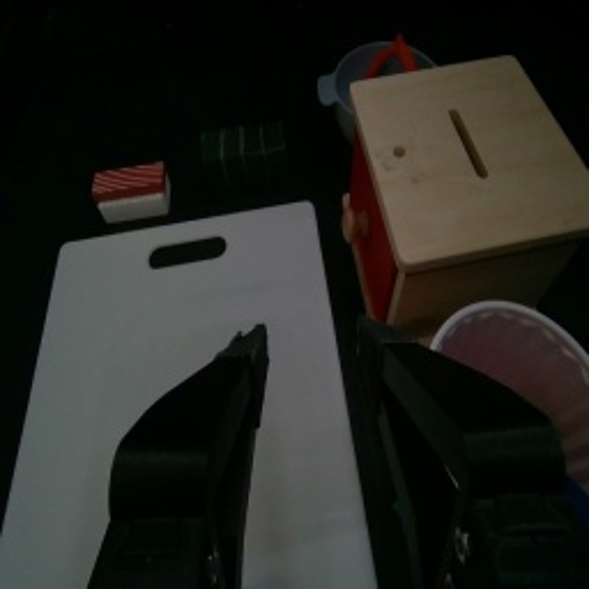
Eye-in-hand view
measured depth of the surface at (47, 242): 359 millimeters
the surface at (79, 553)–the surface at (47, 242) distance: 231 millimeters
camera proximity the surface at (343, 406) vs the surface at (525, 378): The surface at (525, 378)
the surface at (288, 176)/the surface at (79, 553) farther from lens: The surface at (288, 176)
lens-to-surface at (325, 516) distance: 243 millimeters
